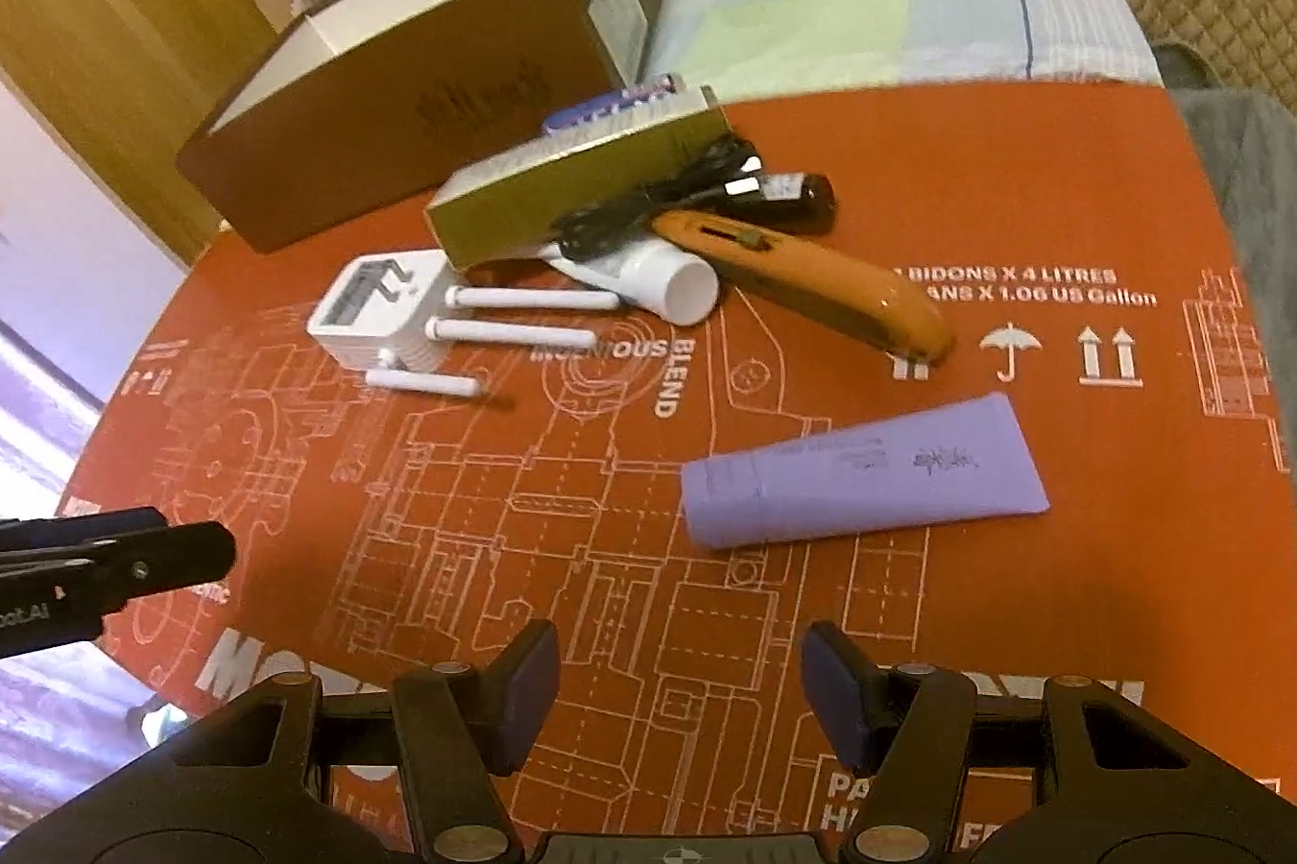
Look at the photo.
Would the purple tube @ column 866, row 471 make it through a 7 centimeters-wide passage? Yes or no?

yes

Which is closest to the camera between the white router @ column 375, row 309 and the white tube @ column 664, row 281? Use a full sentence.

Of the white router @ column 375, row 309 and the white tube @ column 664, row 281, the lower depth value goes to the white tube.

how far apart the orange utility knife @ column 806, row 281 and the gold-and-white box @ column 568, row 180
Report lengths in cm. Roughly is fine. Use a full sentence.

Going straight from the orange utility knife @ column 806, row 281 to the gold-and-white box @ column 568, row 180 covers 13 centimeters.

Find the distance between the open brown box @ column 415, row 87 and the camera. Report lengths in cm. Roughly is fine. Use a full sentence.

The depth of the open brown box @ column 415, row 87 is 37 centimeters.

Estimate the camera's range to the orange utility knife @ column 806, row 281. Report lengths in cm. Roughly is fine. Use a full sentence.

From the viewpoint of this photo, the orange utility knife @ column 806, row 281 is 24 centimeters away.

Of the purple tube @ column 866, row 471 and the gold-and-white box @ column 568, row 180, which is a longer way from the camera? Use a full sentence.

Of the two, the purple tube @ column 866, row 471 and the gold-and-white box @ column 568, row 180, the farther is the gold-and-white box.

